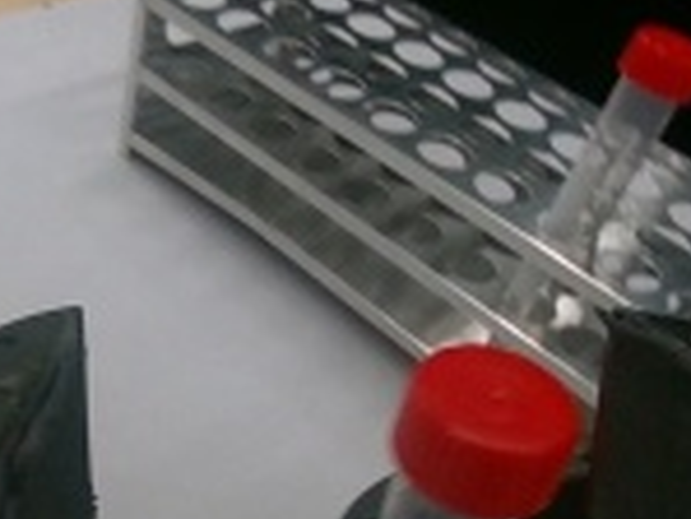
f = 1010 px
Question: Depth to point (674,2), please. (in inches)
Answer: 41.7

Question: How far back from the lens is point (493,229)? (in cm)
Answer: 31.4

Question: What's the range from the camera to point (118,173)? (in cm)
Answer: 40.8

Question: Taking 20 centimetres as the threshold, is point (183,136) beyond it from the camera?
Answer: Yes

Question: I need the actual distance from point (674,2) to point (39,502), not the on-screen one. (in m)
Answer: 1.072

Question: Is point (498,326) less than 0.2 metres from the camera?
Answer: No

